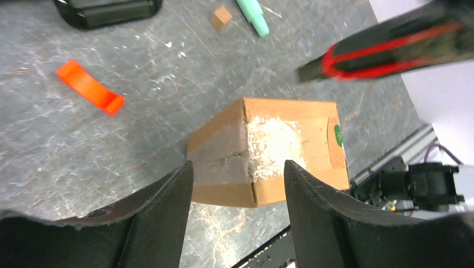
Question: With the gripper at the image centre, which of its sides is more likely to bump the orange strip, left or right?
Answer: left

Question: After a pan to centre the orange strip that stops halfway, on which side of centre does the orange strip remain, left or right?
Answer: left

